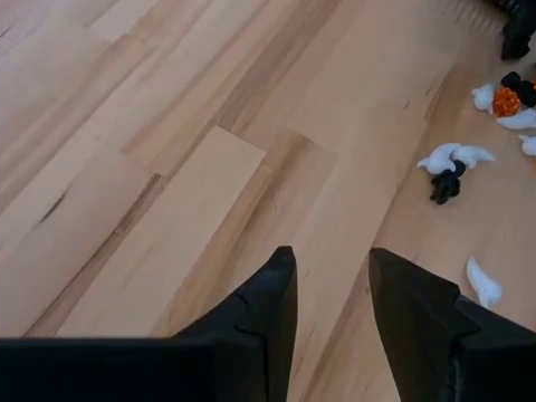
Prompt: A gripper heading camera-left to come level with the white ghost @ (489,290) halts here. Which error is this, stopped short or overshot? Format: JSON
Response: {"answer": "overshot"}

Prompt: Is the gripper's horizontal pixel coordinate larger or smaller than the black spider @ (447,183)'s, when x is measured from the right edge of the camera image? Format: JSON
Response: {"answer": "larger"}

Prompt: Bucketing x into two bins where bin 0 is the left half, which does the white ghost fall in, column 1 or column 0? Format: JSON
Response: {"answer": "column 1"}

